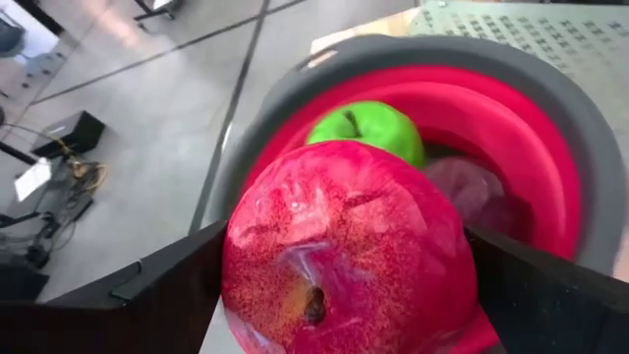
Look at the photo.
Operator: Which is nearer to bumping into the top border of the picture: the green apple near (368, 122) or the large red apple near (350, 273)?
Robot: the green apple
Operator: If someone wrongly assumed the large red apple near (350, 273) and the green apple near (368, 122) were equally far from the camera, would they underestimate or overestimate how big the large red apple near (350, 273) is compared with the green apple near (368, 122)?
Robot: overestimate
Operator: Counting pixel rows from the top of the image, which of the green apple near (368, 122) or the large red apple near (350, 273) has the lower row index?
Robot: the green apple
Operator: Pulled directly away from the camera, would the green apple near (368, 122) lead the way ahead of the large red apple near (350, 273)?
Robot: yes
